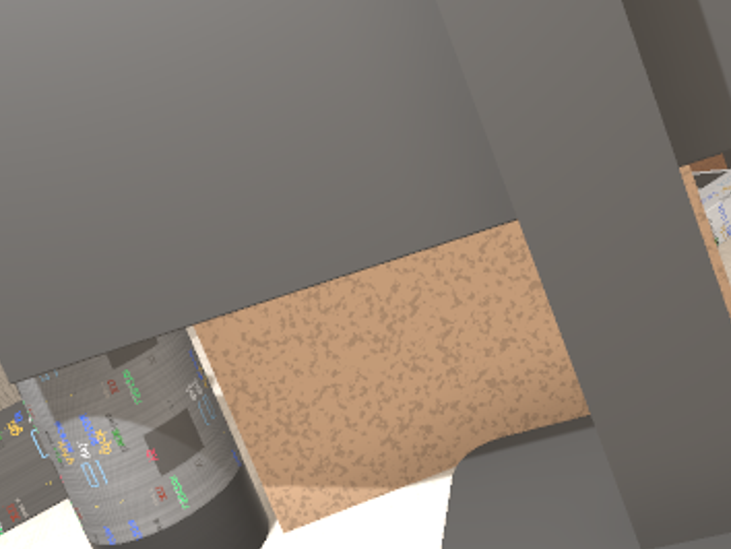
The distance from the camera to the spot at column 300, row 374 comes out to 0.455 meters.
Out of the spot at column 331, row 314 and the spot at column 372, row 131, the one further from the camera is the spot at column 331, row 314.
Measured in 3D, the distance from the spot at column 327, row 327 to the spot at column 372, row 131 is 0.144 meters.
